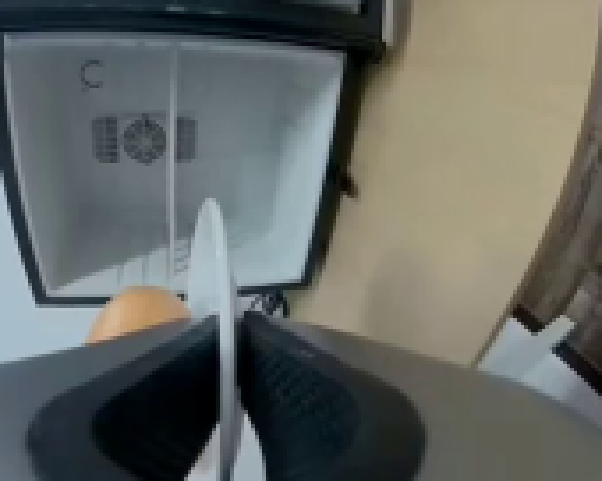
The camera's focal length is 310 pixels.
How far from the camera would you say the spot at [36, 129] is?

29.0cm

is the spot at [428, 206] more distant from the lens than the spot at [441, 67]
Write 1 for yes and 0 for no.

1

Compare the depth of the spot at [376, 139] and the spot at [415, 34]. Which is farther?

the spot at [376, 139]

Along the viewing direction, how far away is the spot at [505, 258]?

26.9cm

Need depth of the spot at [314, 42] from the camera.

30.0cm

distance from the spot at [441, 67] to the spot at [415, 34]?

5.6cm

